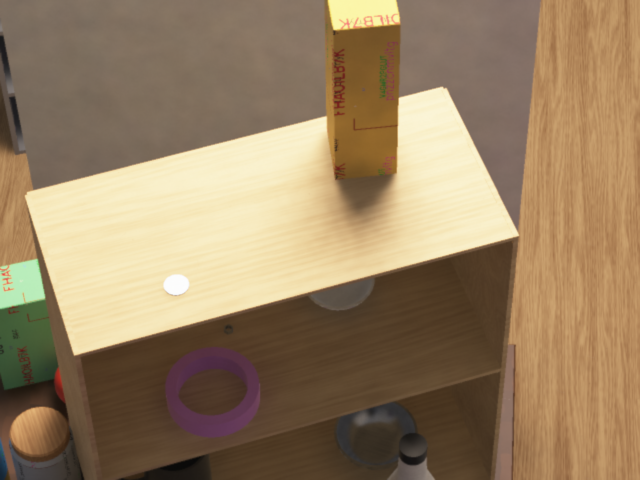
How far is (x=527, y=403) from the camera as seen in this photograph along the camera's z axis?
3.300m

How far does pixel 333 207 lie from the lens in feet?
6.810

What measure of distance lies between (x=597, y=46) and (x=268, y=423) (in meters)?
1.776

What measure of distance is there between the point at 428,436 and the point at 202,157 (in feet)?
1.702

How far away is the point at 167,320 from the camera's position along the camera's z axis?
199.2cm

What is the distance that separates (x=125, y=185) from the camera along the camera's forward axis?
209.7 cm

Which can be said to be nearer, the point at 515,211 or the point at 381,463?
the point at 381,463

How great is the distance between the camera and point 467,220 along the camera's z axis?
2.063 metres

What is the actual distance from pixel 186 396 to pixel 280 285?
25.3cm

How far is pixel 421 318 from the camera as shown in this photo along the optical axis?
89.41 inches

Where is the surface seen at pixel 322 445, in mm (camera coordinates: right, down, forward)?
(3, 242, 2440)

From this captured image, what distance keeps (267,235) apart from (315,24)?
24.34 inches

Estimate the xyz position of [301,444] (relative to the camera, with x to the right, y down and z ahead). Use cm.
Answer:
(-2.2, 24.1, 244.1)

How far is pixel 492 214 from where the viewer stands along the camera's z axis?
2.067 metres

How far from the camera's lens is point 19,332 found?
242.2 centimetres

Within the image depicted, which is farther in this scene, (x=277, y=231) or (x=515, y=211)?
(x=515, y=211)

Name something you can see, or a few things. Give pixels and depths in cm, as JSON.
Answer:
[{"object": "coin", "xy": [176, 285], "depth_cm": 201.5}, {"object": "bowl", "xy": [374, 435], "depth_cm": 244.3}]

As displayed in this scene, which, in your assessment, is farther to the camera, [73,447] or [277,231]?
[73,447]
